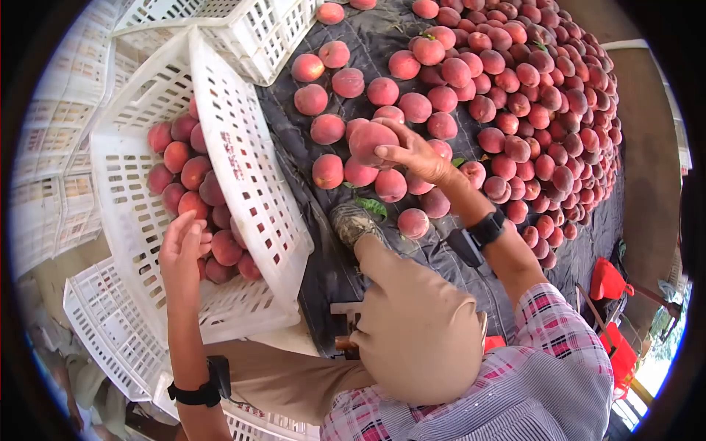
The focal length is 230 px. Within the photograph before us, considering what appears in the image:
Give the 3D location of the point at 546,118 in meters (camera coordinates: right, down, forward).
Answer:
(0.579, -0.325, 0.428)

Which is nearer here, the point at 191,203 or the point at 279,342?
the point at 191,203

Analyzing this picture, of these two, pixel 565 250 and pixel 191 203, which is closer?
pixel 191 203

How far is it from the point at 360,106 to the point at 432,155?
1.023 feet

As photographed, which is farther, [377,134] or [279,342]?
[279,342]

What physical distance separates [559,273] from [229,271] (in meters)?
1.267

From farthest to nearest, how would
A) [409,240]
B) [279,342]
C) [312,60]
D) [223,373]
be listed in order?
[279,342]
[409,240]
[312,60]
[223,373]

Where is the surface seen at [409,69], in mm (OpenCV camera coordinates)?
(137, -391, 448)

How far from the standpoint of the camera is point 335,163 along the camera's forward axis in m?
0.485

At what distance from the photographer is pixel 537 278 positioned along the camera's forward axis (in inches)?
10.15

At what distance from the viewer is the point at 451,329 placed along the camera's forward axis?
0.142 m

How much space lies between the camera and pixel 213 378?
0.729ft

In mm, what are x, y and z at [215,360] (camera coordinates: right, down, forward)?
(-202, 197, 241)

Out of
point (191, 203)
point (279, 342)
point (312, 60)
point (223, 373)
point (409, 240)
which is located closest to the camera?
point (223, 373)

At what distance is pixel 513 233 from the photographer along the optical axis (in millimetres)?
284

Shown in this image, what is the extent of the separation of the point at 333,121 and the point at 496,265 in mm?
440

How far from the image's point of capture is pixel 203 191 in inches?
15.26

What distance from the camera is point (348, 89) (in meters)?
0.463

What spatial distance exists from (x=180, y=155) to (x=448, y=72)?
0.644 meters

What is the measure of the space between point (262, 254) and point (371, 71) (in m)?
0.524

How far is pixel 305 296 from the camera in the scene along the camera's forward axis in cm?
57.4

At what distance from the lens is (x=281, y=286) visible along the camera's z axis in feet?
0.937

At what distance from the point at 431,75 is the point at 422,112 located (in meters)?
0.124
